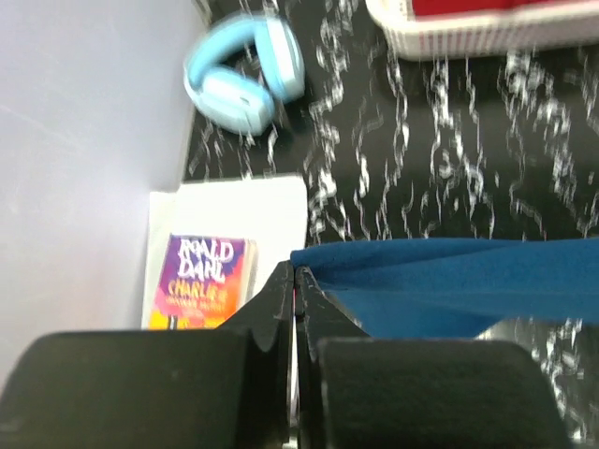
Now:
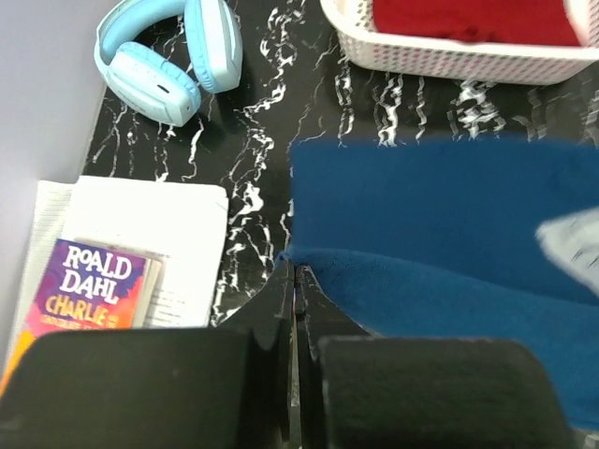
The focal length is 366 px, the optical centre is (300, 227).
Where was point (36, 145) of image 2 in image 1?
[147, 163]
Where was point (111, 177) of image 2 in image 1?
[206, 181]
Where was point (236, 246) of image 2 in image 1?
[317, 225]
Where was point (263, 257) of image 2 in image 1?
[342, 232]
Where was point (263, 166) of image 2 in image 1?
[332, 154]
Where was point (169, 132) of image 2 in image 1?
[250, 139]
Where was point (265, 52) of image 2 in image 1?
[321, 59]
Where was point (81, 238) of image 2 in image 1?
[188, 234]
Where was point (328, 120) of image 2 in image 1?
[385, 107]
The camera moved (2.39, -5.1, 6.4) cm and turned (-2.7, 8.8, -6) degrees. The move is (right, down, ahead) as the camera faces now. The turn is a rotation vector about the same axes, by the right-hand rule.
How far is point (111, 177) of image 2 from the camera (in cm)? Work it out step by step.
In image 1: (206, 181)
Lens distortion: small
With the camera's turn undone = (206, 181) rotated by (2.7, -8.8, 6) degrees = (149, 147)
Disparity in x = 149 - 111 = 38 px
Pixels from centre = 149 - 300 = -151 px
Depth = (focal length · move right - pixels from centre · move ahead) / disparity = (366 · 2.39 - (-151) · 6.4) / 38 = (874.74 - (-966.4)) / 38 = 1841.14 / 38 = 48.5 cm
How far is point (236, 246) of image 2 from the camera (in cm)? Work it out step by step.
In image 1: (317, 225)
Lens distortion: small
With the camera's turn undone = (317, 225) rotated by (2.7, -8.8, 6) degrees = (262, 207)
Disparity in y = 207 - 246 = -39 px
Pixels from centre = 207 - 227 = -20 px
Depth = (focal length · move down - pixels from centre · move ahead) / disparity = (366 · (-5.1) - (-20) · 6.4) / (-39) = (-1866.6 - (-128)) / (-39) = -1738.6 / (-39) = 44.6 cm
